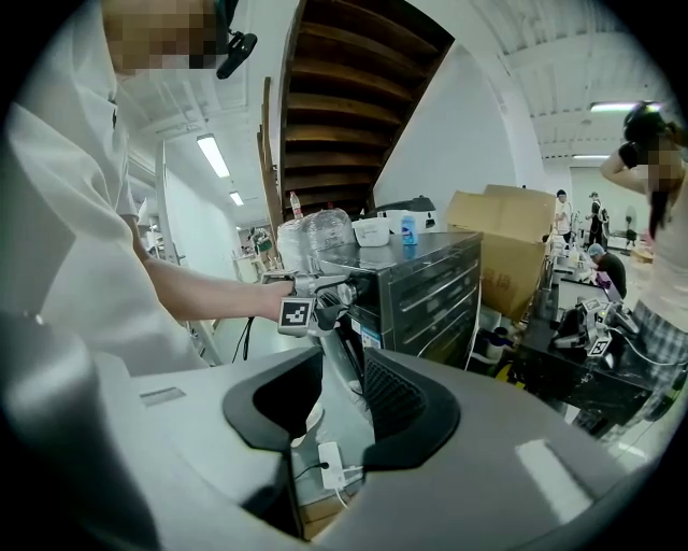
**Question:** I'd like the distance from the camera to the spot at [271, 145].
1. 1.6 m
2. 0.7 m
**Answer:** 1. 1.6 m

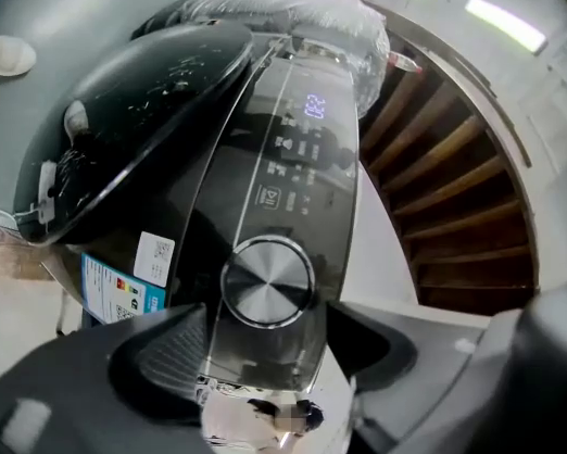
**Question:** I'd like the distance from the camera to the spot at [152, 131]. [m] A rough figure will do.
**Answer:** 0.1 m

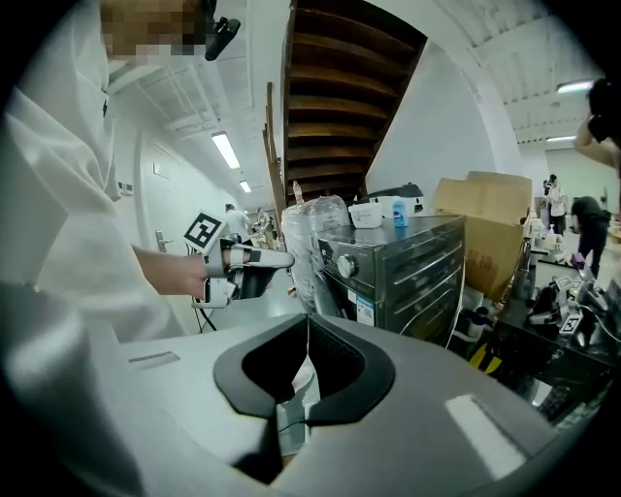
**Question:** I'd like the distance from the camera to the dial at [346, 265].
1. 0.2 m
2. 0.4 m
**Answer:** 2. 0.4 m

